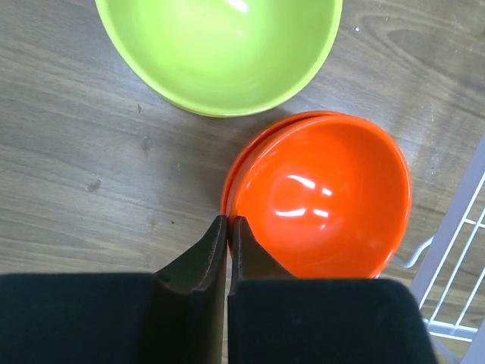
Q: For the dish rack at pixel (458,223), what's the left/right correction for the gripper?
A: The horizontal offset in the image from the tool tip to the dish rack is 15.1 centimetres right.
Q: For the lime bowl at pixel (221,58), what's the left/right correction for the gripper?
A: The horizontal offset in the image from the tool tip to the lime bowl at pixel (221,58) is 0.7 centimetres left.
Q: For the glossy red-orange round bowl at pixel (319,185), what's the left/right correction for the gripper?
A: The horizontal offset in the image from the tool tip to the glossy red-orange round bowl at pixel (319,185) is 5.6 centimetres right.
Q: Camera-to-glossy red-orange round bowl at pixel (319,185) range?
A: The distance between the lens and the glossy red-orange round bowl at pixel (319,185) is 19.7 centimetres.
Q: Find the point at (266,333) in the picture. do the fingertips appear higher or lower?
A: The fingertips are higher in the picture.
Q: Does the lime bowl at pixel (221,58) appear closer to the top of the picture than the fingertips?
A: Yes.
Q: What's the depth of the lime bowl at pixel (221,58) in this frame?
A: The range from the camera to the lime bowl at pixel (221,58) is 16.8 centimetres.
